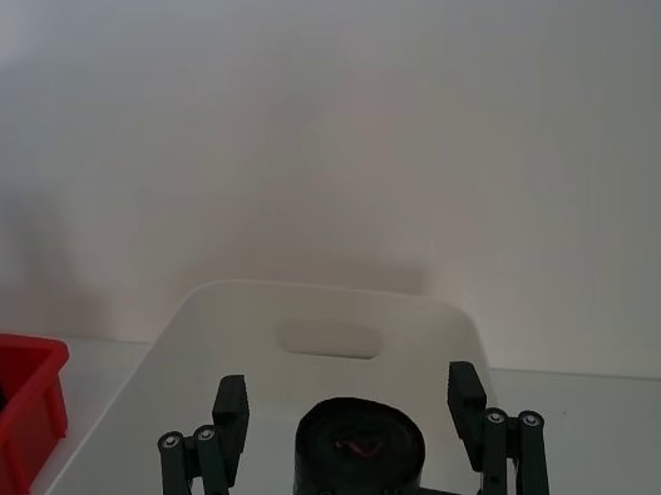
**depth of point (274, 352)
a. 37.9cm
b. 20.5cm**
a

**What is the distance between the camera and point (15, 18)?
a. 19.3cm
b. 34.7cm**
b

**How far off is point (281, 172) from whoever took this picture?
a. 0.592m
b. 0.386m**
b

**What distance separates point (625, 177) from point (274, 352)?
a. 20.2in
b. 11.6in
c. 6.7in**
b

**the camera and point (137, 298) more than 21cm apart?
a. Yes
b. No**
a

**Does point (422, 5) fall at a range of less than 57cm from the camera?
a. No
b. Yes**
b

